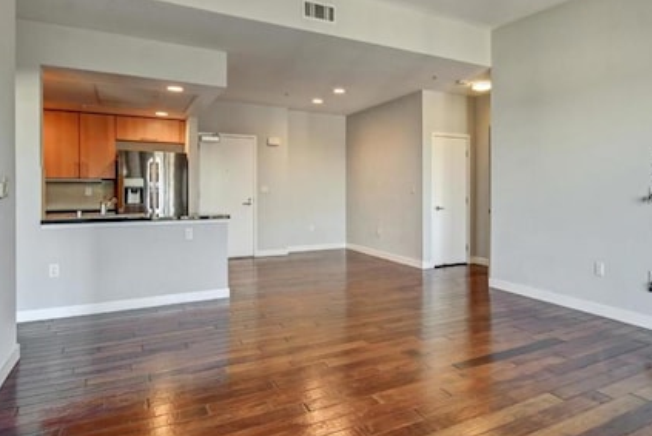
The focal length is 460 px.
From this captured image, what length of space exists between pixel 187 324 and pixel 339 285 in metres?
1.95

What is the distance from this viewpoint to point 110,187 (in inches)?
304

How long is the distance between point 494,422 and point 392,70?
4.11 meters

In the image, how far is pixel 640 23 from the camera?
3519 mm

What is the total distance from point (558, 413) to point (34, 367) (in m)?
3.28

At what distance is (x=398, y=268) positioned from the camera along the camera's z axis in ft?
21.9

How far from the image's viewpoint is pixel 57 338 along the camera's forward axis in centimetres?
401

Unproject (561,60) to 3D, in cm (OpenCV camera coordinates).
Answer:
(236, -157, 425)

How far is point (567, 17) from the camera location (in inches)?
163

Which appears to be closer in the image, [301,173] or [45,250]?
[45,250]

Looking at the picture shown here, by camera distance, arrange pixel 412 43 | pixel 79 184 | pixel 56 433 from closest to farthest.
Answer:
pixel 56 433
pixel 412 43
pixel 79 184

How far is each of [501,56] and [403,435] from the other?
424cm

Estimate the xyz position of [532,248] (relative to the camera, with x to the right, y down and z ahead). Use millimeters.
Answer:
(2218, 331, 4703)

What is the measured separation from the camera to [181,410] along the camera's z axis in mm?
2651

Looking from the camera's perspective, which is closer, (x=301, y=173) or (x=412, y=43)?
(x=412, y=43)

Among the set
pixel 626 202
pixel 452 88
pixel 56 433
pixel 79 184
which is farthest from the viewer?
pixel 79 184

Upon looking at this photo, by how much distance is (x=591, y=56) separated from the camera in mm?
3959

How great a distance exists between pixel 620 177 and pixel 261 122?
582 cm

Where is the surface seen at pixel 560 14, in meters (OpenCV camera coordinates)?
(2.34, -2.03, 4.21)

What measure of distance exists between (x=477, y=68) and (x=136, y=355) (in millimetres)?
4393

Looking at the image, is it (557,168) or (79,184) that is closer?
(557,168)

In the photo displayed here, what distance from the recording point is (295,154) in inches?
338

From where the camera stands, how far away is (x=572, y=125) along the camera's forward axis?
4186 mm
